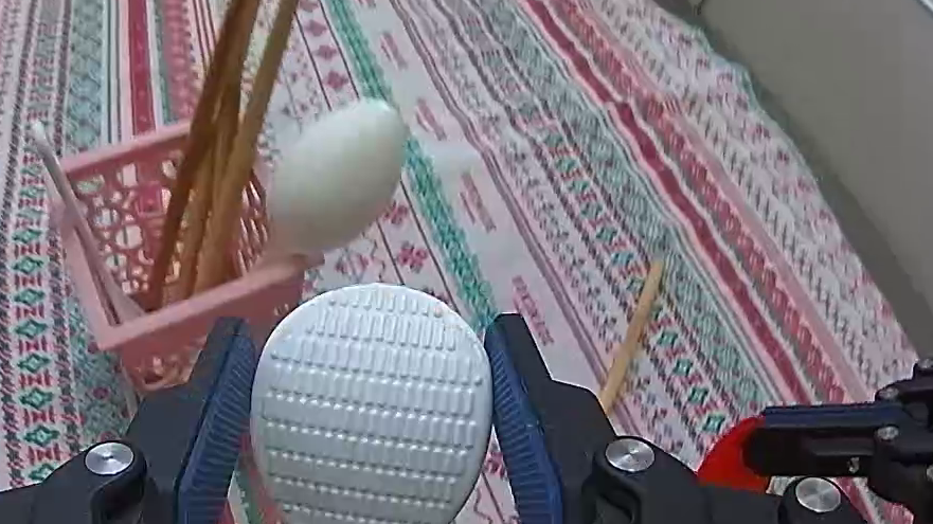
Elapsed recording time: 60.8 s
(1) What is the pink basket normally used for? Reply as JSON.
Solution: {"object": "pink basket", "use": "holding and organizing small items"}
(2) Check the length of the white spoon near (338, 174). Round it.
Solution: About 0.06 m
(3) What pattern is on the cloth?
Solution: Colorful stripes with geometric motifs
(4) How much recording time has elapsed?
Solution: The elapsed recording time is 60.8 seconds.
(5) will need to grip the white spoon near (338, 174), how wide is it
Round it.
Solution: About 0.03 m
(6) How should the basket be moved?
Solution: Keep it upright and lift it gently so the sticks inside don't fall out.
